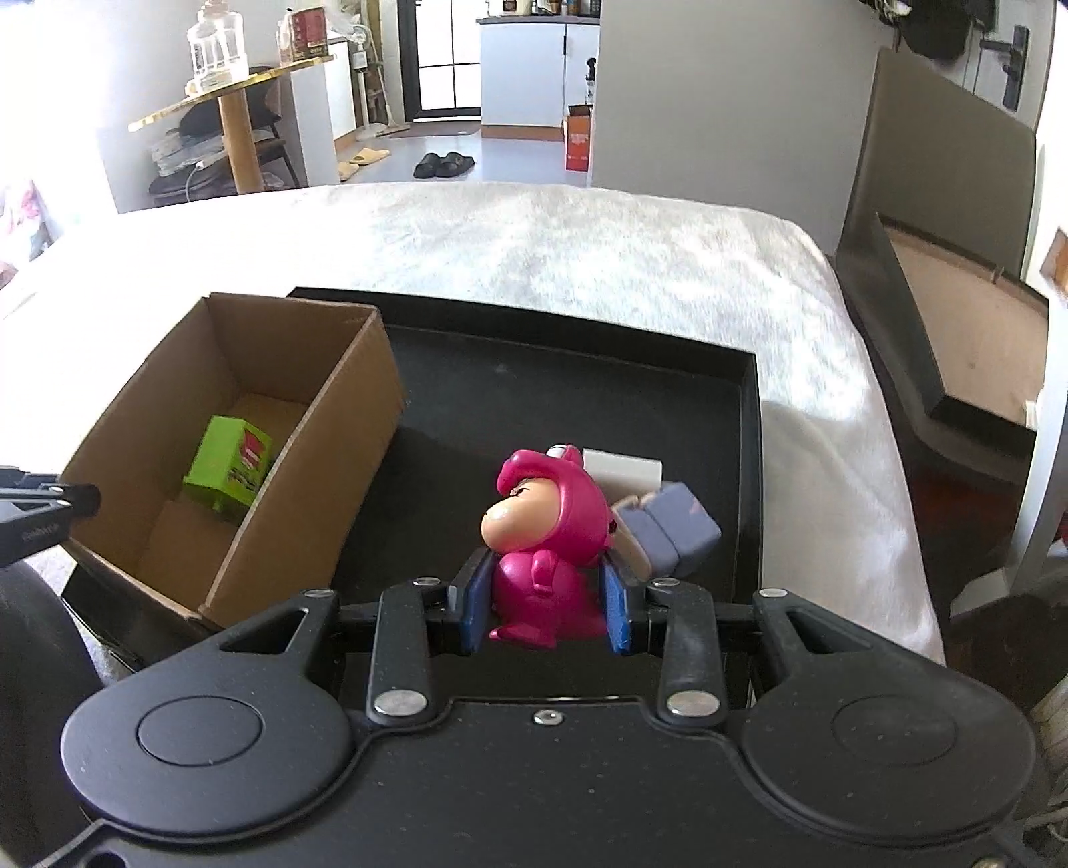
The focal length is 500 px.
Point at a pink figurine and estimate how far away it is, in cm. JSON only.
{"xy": [545, 534], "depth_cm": 12.0}
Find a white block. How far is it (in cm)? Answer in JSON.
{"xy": [624, 467], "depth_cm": 25.5}
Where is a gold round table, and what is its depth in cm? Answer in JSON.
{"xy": [230, 91], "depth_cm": 61.8}
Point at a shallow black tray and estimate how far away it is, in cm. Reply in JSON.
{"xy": [534, 373], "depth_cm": 34.8}
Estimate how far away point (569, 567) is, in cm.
11.9
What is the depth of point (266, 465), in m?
0.266
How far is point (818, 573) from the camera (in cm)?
24.0
